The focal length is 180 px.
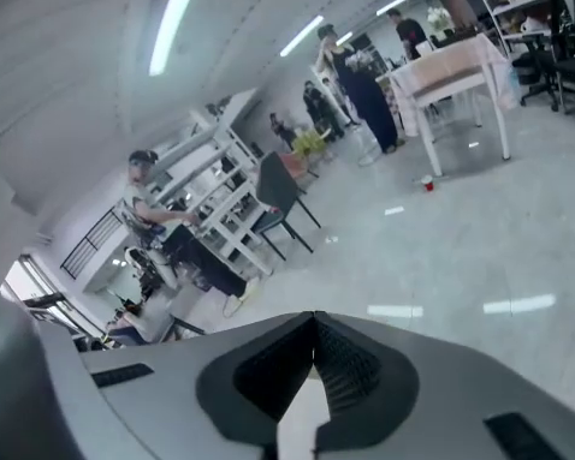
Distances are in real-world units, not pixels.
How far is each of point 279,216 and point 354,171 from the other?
1.350m

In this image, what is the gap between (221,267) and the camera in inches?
63.85

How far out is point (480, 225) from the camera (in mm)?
587

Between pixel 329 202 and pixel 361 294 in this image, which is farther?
pixel 329 202

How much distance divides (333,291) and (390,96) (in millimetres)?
2527

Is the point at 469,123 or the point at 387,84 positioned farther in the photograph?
the point at 387,84

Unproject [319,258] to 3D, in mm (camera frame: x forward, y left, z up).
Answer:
(1355, -238, -220)

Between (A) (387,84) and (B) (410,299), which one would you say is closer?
(B) (410,299)

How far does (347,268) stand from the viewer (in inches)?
42.43

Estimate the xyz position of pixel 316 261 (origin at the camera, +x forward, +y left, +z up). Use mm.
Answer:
(1348, -219, -237)

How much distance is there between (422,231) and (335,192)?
50.60 inches

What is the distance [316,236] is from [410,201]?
836 mm

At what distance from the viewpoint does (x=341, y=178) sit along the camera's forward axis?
7.378 ft

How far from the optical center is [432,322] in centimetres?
52.9

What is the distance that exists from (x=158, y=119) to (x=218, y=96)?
1.516 metres

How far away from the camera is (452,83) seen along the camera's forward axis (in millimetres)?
570

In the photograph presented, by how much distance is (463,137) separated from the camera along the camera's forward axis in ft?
3.387

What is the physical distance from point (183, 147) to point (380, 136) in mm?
2793

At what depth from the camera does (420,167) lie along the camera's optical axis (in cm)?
122.6

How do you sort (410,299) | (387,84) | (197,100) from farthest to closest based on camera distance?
(197,100)
(387,84)
(410,299)

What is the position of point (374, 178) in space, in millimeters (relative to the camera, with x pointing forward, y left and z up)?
(1629, -855, 514)

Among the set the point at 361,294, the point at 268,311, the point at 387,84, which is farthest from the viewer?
the point at 387,84

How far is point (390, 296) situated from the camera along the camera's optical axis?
29.48 inches
